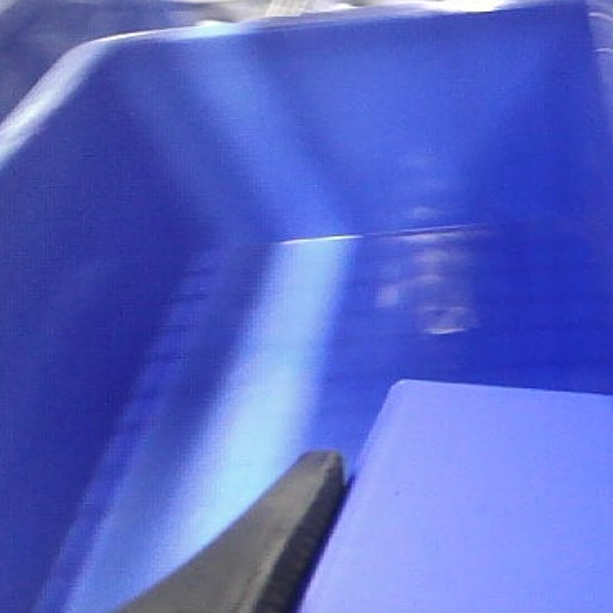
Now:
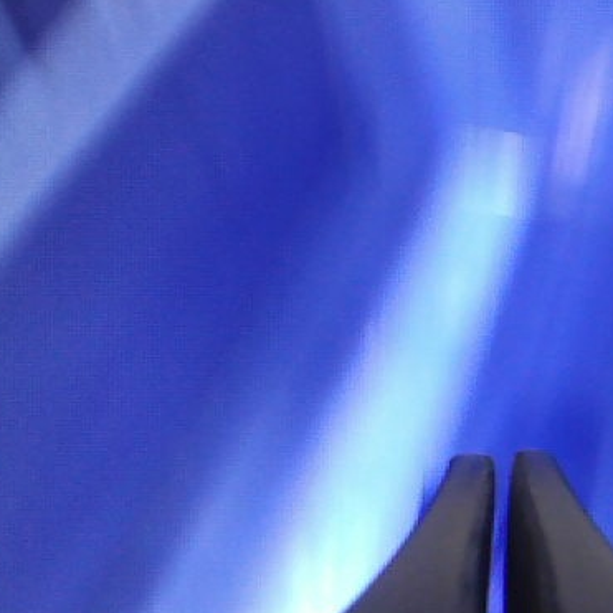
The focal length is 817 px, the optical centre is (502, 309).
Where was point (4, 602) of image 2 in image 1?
out of view
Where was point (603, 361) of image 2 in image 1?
[423, 308]
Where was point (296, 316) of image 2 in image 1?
[160, 343]
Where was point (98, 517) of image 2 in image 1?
[7, 491]
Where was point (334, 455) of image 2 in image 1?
[211, 427]
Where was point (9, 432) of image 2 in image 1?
out of view
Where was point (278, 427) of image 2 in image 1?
[158, 421]
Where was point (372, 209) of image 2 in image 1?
[212, 253]
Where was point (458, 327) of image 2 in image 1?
[301, 316]
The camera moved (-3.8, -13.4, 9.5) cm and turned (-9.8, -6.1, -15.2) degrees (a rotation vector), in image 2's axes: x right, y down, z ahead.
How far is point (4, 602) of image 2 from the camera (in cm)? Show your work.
In image 1: out of view, so can't triangulate
Depth by eye: about 31.2 cm
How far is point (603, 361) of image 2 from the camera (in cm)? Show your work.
In image 1: (423, 308)
Lens distortion: small
Corrected for the turn = (423, 308) rotated by (9.8, 6.1, 15.2) degrees = (531, 159)
Shift in y = 159 - 361 = -202 px
Pixels from centre = 159 - 309 = -150 px
Depth = (focal length * move down - pixels from centre * move ahead) / shift = (817 * (-13.4) - (-150) * 9.5) / (-202) = (-10947.8 - (-1425)) / (-202) = -9522.8 / (-202) = 47.1 cm
